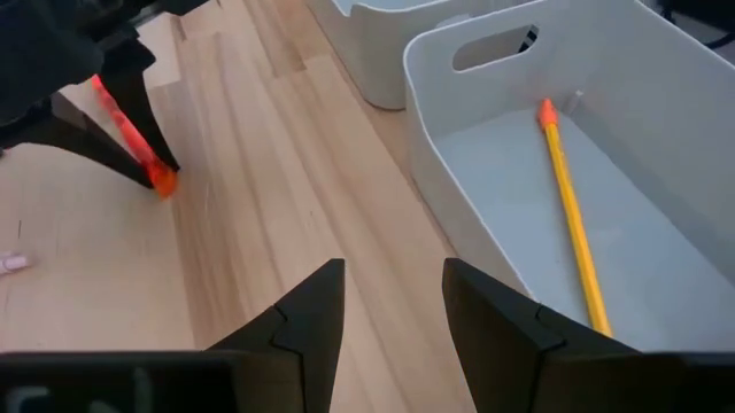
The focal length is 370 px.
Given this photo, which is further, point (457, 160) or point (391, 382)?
point (457, 160)

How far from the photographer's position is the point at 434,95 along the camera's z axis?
0.725 feet

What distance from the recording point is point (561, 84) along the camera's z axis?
247 mm

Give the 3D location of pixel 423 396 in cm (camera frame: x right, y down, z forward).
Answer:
(2.8, 8.9, 17.6)

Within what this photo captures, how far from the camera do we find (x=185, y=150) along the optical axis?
0.260 metres

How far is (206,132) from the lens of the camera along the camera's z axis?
268 millimetres

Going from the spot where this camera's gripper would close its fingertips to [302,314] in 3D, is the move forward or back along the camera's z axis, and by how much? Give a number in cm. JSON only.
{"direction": "back", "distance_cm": 4.0}

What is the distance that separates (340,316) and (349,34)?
0.205 meters

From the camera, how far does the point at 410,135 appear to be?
0.693ft

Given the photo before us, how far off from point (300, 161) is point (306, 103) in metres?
0.055

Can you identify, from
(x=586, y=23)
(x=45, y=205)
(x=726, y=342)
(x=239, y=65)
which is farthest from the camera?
(x=239, y=65)

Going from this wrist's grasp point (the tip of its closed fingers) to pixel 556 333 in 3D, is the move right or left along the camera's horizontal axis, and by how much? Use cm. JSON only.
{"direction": "right", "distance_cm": 2.3}

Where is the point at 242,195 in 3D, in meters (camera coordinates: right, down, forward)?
(-0.078, -0.009, 0.239)

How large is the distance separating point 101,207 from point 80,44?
0.132 meters

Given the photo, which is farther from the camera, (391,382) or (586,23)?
(586,23)

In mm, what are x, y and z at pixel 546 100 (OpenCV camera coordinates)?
(125, -75, 254)

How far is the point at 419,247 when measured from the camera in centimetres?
21.6

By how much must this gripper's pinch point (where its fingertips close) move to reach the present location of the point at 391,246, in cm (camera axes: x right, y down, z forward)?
(0.5, 0.3, 10.8)

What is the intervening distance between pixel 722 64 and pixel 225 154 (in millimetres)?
278

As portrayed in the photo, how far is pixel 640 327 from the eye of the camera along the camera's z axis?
184 millimetres

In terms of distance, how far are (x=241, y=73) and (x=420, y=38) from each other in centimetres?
17.3

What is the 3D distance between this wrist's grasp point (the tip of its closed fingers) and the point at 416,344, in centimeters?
9.5

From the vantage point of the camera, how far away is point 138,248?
22.1cm

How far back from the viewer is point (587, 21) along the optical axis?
0.703ft

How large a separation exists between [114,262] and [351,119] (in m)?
0.176

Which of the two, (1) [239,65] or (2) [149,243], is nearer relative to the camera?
(2) [149,243]

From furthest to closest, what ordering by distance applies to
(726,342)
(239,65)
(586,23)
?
(239,65) > (586,23) > (726,342)
